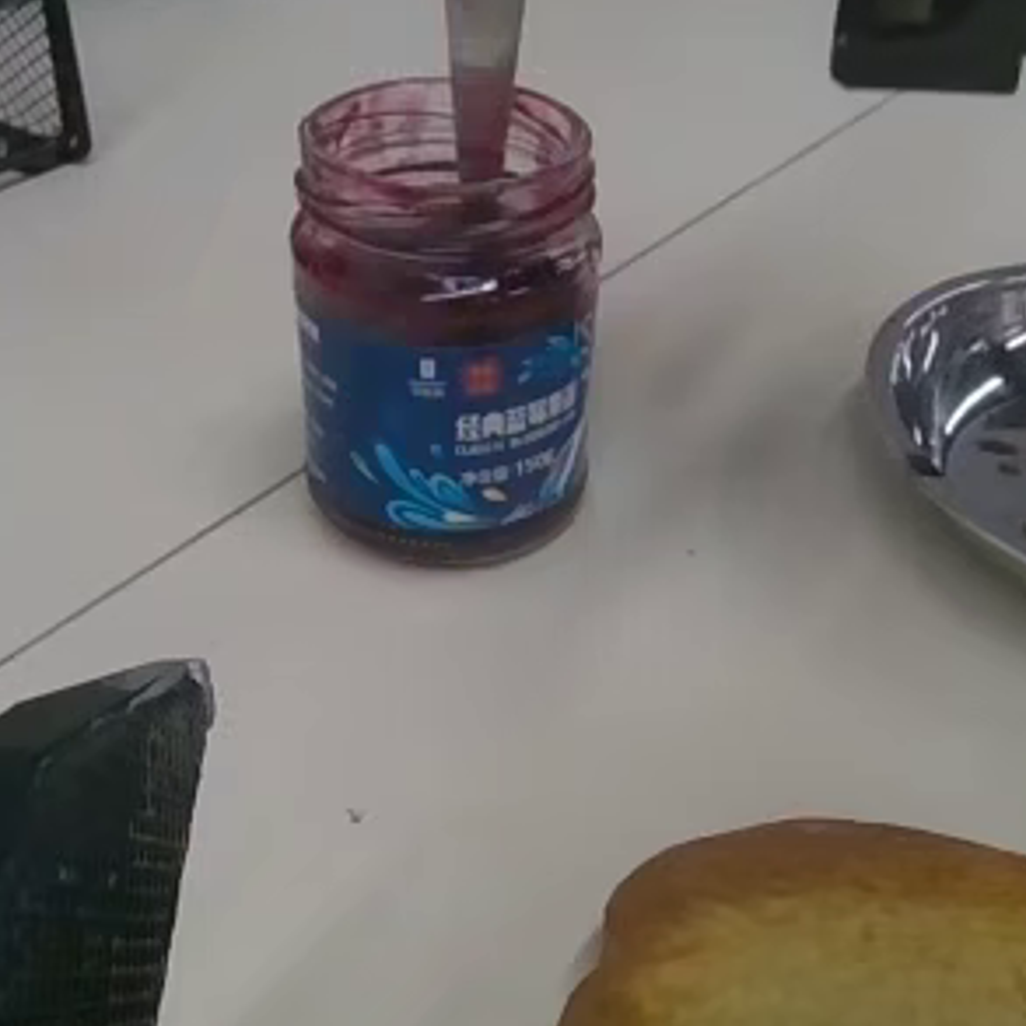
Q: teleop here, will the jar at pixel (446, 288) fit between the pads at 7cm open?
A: yes
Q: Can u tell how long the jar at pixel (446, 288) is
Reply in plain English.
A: At full length, the jar at pixel (446, 288) measures close to 9.0cm.
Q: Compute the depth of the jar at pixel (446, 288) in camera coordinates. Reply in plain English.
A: Relative to the camera, the jar at pixel (446, 288) sits at a depth of 23.8cm.
